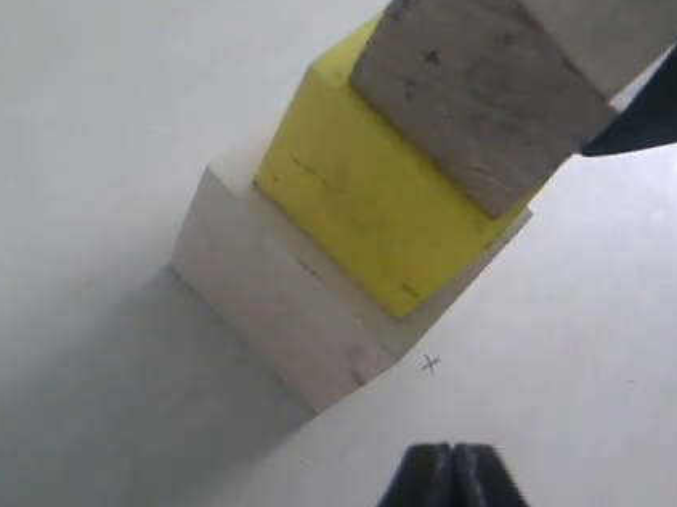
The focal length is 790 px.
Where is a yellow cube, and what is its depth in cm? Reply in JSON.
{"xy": [355, 185], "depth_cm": 20.5}
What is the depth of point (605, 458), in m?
0.35
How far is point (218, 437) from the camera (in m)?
0.28
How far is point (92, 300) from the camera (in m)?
0.28
